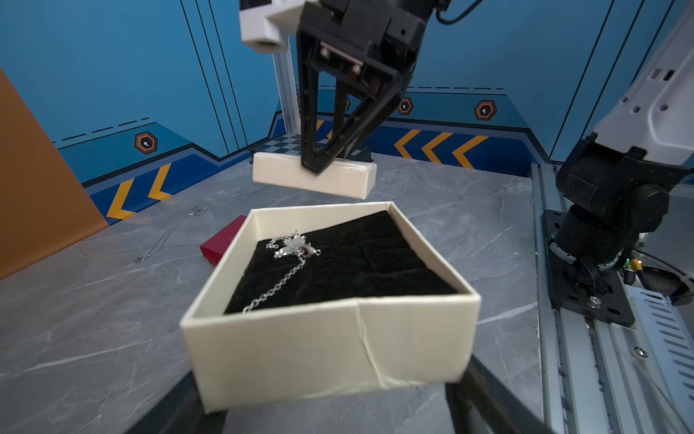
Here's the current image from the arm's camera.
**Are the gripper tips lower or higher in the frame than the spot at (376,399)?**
higher

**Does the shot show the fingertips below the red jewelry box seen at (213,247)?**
yes

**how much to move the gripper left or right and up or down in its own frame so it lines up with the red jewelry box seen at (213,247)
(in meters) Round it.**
left 0.18; down 0.12

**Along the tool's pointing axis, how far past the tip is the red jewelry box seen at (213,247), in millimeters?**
234

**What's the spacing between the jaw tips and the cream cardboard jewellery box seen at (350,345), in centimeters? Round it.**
4

